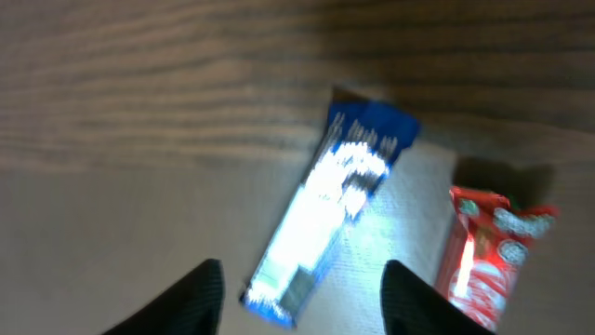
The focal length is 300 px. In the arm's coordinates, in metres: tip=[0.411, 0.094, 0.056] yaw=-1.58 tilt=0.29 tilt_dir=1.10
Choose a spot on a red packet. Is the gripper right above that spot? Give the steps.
Red packet: pixel (496, 231)
Going straight down, the gripper lands at: (326, 207)
Offset right in the image: about 0.072 m
Offset up in the image: about -0.001 m
Image right, in the arm's axes = (cos(yaw), sin(yaw)) = (cos(-1.58), sin(-1.58)) = (-0.009, -1.000)
Image up, in the arm's axes = (-sin(yaw), cos(yaw)) = (1.000, -0.009)
Move = offset right * image right + offset up * image up = 0.072 * (-0.009, -1.000) + (-0.001) * (1.000, -0.009) = (-0.002, -0.072) m
Target = tip + move = (0.411, 0.094) + (-0.002, -0.072) = (0.409, 0.022) m
Distance to move = sqrt((-0.002)^2 + (-0.072)^2) = 0.072 m
Lined up (within 0.02 m)? 0.072 >= 0.02, so no
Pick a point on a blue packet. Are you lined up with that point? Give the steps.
Blue packet: pixel (373, 130)
Going straight down, the gripper lands at: (326, 207)
Offset right in the image: about 0.018 m
Offset up in the image: about 0.036 m
Image right, in the arm's axes = (cos(yaw), sin(yaw)) = (cos(-1.58), sin(-1.58)) = (-0.009, -1.000)
Image up, in the arm's axes = (-sin(yaw), cos(yaw)) = (1.000, -0.009)
Move = offset right * image right + offset up * image up = 0.018 * (-0.009, -1.000) + 0.036 * (1.000, -0.009) = (0.036, -0.018) m
Target = tip + move = (0.411, 0.094) + (0.036, -0.018) = (0.447, 0.076) m
Distance to move = sqrt(0.036^2 + (-0.018)^2) = 0.040 m
Lined up (within 0.02 m)? 0.040 >= 0.02, so no
